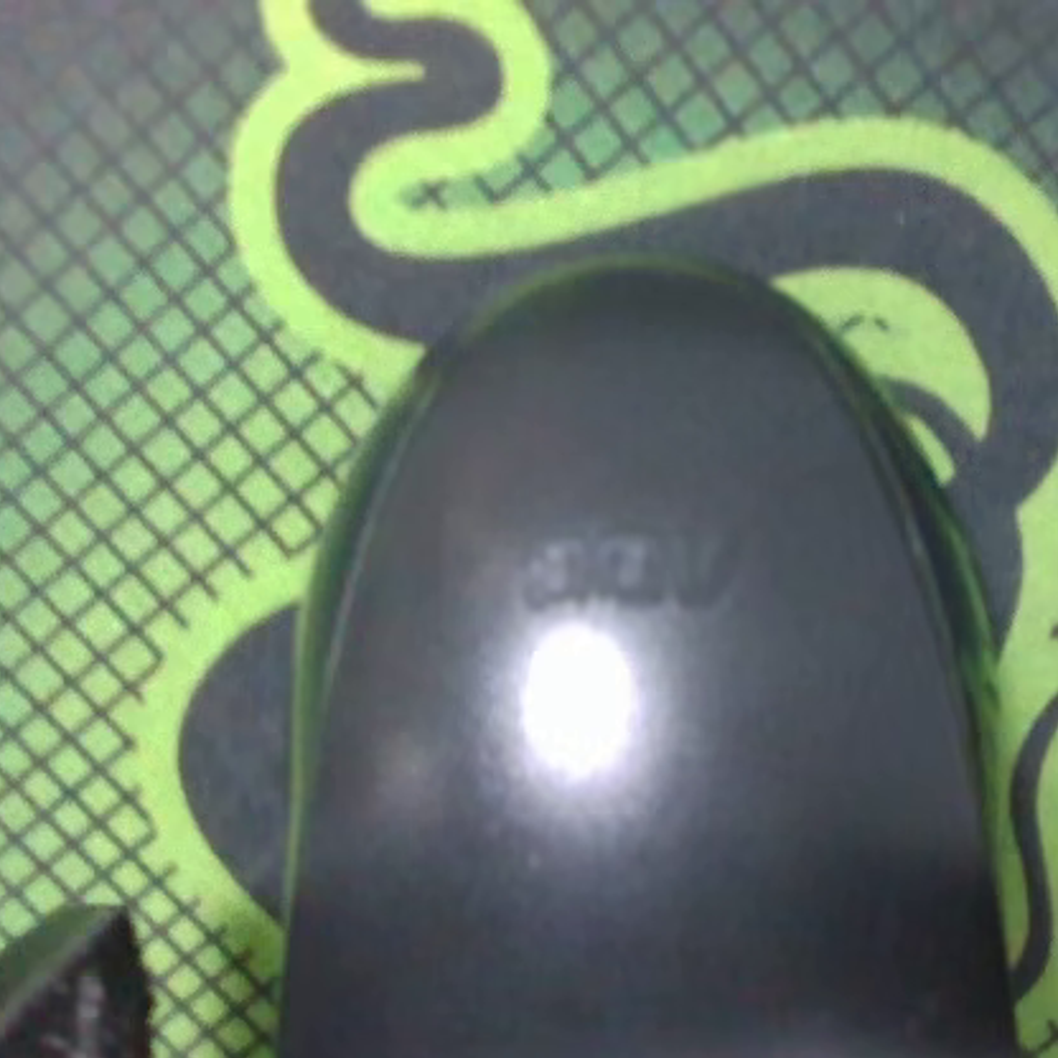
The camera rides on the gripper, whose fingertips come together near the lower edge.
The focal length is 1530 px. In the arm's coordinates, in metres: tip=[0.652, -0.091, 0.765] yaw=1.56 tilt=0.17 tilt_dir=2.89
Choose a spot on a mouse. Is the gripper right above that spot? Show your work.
Mouse: pixel (642, 764)
Spot straight below the gripper: (710, 1013)
Offset right in the image ≈ -0.005 m
Offset up in the image ≈ 0.025 m
Image right, in the arm's axes = (cos(yaw), sin(yaw)) = (cos(1.56), sin(1.56)) = (0.011, 1.000)
Image up, in the arm's axes = (-sin(yaw), cos(yaw)) = (-1.000, 0.011)
Move = offset right · image right + offset up · image up = -0.005 · (0.011, 1.000) + 0.025 · (-1.000, 0.011) = (-0.025, -0.005) m
Goal = tip + move = (0.652, -0.091) + (-0.025, -0.005) = (0.627, -0.096) m
Distance to move = √((-0.025)² + (-0.005)²) = 0.025 m
Lined up (within 0.02 m)? 0.025 ≥ 0.02, so no
